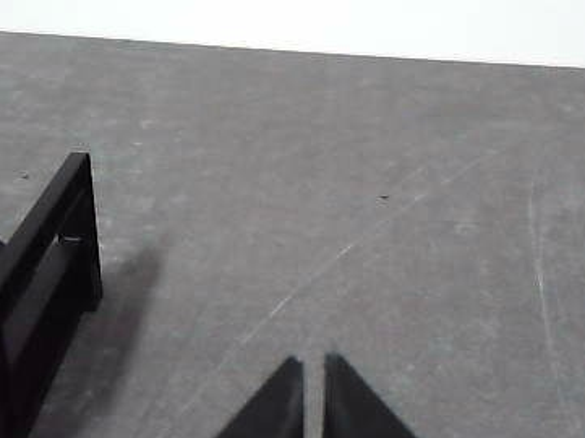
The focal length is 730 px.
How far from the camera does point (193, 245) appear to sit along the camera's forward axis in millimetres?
403

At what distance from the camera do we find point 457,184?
0.486 meters

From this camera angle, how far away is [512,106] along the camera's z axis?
61.9 cm

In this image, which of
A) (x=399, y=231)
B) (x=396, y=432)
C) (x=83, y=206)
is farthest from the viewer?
(x=399, y=231)

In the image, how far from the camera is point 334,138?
0.538 m

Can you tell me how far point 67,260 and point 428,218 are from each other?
0.221m

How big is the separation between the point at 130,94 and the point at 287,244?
24.7 centimetres

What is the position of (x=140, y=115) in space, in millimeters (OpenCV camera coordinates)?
(-115, -78, 554)

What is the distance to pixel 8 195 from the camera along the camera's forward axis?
0.441 meters

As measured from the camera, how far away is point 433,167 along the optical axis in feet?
1.652

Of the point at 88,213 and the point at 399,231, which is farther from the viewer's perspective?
the point at 399,231

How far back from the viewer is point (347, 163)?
504 millimetres

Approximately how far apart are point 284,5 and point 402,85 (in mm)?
143

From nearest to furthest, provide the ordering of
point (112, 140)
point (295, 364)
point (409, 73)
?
point (295, 364) → point (112, 140) → point (409, 73)

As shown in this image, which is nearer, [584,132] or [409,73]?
[584,132]

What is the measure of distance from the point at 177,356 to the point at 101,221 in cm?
12.5

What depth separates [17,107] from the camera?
553mm

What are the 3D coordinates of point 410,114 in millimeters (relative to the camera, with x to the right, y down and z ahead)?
(96, -85, 589)

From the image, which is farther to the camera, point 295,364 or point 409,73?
point 409,73

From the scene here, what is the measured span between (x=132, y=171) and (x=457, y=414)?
26.8 cm

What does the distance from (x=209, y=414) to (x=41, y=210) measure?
0.105 metres

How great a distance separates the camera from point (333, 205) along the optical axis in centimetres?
45.2

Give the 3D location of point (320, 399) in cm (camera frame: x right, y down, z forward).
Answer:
(1.2, 7.6, 30.8)
